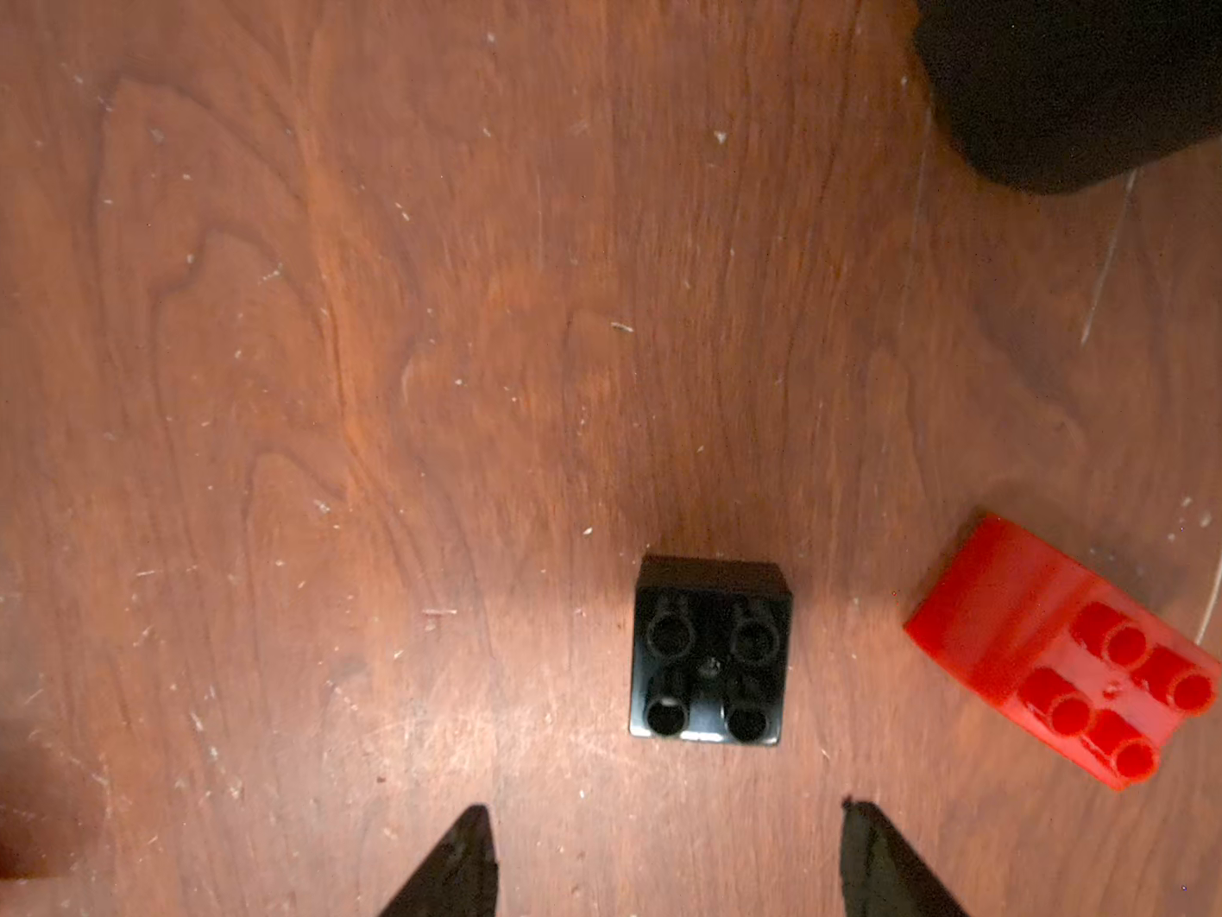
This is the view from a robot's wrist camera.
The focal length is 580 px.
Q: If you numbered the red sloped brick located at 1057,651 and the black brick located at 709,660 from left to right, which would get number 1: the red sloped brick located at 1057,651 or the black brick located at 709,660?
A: The black brick.
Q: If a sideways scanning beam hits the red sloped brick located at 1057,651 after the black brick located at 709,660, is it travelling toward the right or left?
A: Right.
